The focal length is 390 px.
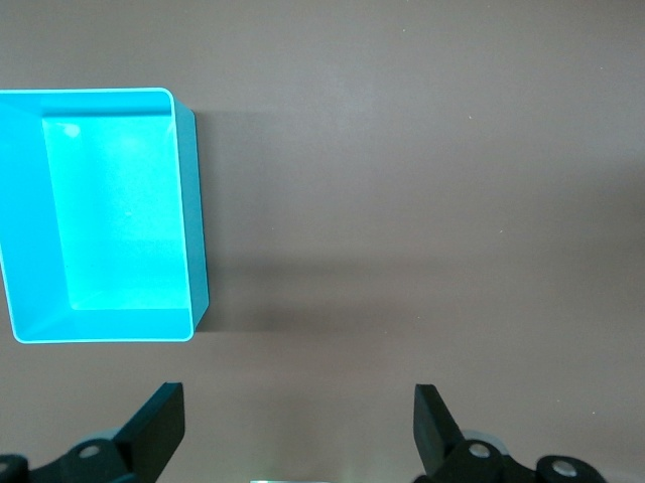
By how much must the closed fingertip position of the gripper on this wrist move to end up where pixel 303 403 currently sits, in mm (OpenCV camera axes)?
(-26, 201, 486)

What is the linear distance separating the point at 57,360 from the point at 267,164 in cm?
47.6

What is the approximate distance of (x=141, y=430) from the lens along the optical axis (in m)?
0.116

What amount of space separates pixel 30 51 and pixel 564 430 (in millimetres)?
1015

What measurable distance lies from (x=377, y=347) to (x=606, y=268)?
377mm

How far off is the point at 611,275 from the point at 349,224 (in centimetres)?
41.8

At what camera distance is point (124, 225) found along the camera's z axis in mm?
594

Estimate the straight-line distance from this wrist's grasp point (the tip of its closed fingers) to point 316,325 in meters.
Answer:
0.463

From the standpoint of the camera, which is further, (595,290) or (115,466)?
(595,290)

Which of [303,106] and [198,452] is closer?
[303,106]

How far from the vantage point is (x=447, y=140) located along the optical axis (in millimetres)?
565

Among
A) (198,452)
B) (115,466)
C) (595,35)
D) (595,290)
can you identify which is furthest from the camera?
(198,452)

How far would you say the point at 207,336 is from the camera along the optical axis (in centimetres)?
62.7

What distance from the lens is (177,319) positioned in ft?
1.900

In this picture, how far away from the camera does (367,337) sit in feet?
2.056

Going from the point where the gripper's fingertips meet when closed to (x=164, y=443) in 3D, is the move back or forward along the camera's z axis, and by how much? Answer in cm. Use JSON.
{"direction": "back", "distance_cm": 3.1}

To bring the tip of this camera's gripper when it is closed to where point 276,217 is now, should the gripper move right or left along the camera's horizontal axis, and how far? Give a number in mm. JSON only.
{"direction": "left", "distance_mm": 63}

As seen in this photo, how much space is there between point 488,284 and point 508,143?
21.4 centimetres

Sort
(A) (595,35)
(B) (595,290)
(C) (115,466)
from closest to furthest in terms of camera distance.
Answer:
(C) (115,466) < (A) (595,35) < (B) (595,290)

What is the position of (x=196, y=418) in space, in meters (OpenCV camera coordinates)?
(-0.219, 0.292, 0.657)

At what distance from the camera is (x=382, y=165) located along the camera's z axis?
0.572 m

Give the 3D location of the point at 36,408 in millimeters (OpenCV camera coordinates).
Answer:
(-488, 274, 655)

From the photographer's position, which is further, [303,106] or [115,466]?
[303,106]

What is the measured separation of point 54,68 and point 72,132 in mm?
87

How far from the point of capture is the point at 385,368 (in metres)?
0.637

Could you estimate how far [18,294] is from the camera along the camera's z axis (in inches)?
20.62

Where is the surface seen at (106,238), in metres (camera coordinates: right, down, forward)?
(-0.338, -0.011, 0.598)
